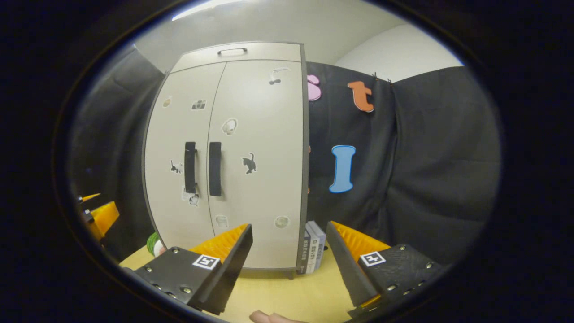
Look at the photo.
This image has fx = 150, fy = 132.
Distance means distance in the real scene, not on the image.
Determine the distance from the spot at pixel (266, 192) to the spot at pixel (243, 248).
25.7 cm

Next, the distance between the spot at pixel (242, 95) and the spot at pixel (319, 69).
72.8 cm

Depth to the spot at pixel (242, 95), please.
34.3 cm

Which is closest to the camera between the spot at pixel (269, 226) and the spot at pixel (319, 69)?
the spot at pixel (269, 226)

If I'm looking through this camera, how far away is the spot at pixel (266, 192)?
36.3 cm

Estimate the true distance between the spot at pixel (269, 226) and the spot at pixel (346, 162).
58.5 cm

Is the spot at pixel (243, 248) at less than 21 cm from the camera?
yes

